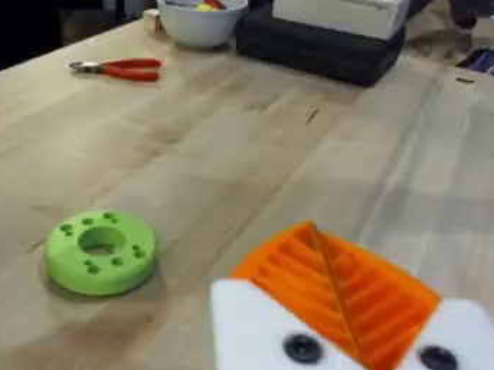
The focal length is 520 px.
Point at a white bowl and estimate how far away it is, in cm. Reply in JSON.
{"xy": [198, 28], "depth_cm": 82.3}
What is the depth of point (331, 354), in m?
0.114
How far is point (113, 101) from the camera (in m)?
0.687
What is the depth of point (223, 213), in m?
0.493
